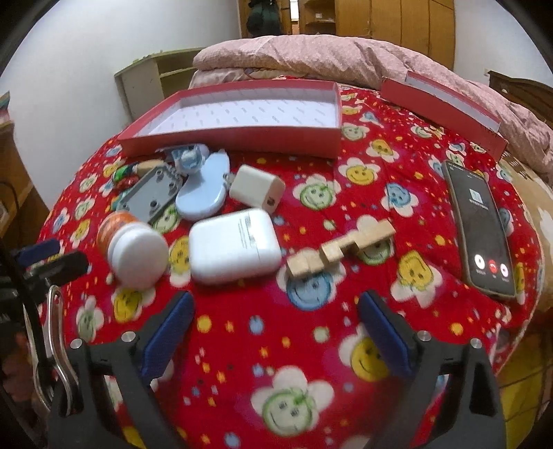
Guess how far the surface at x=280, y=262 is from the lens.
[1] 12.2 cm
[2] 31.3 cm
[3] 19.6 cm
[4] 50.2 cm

1

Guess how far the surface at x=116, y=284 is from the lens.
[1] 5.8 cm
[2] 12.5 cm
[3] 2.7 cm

2

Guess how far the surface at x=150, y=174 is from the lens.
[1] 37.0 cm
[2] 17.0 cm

2

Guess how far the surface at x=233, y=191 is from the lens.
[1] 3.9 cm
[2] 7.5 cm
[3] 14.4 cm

3

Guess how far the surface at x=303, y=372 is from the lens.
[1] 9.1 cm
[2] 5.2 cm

1

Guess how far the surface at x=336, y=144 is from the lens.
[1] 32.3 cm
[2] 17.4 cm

2

